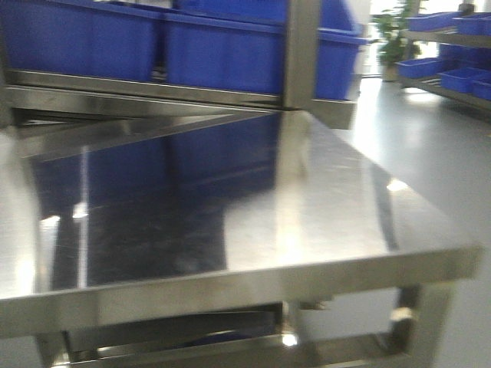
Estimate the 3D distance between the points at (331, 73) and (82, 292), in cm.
80.4
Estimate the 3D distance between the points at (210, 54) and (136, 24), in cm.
17.2
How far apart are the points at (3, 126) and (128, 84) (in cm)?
26.1
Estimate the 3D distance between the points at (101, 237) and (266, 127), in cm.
64.6
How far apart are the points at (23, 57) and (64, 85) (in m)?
0.117
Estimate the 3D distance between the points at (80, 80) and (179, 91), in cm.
21.1
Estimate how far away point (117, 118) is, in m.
0.801
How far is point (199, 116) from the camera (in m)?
0.835
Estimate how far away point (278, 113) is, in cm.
87.5
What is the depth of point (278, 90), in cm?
85.5
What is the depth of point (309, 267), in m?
0.323
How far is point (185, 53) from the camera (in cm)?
85.2
